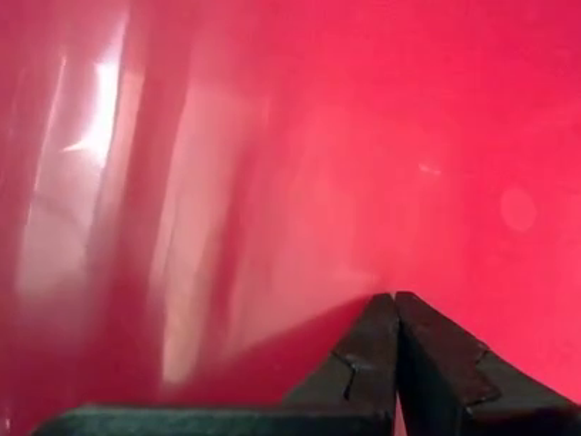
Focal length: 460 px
depth from camera for the spot at (490, 227)
Use millimeters. Leave out the unit.
117
How far back from the lens is the spot at (410, 324), in millimeters? Leave out the unit.
82
How far is the spot at (507, 378) from me, looking through this camera, in millimeters? Leave out the unit.
60
Between the spot at (507, 378) and the spot at (126, 57), how far is it, in millimeters? Leave out the unit.
94
How far is the spot at (410, 324) from the spot at (490, 227), in millimeters? Leave out the unit.
50
What's the z-distance of the spot at (259, 362) from the camera, in millimeters? Leave out the unit.
98
The spot at (346, 84) — depth, in millimeters? Leave out the unit.
113
Please verify whether the lens is less than 210 mm from the spot at (126, 57).
Yep
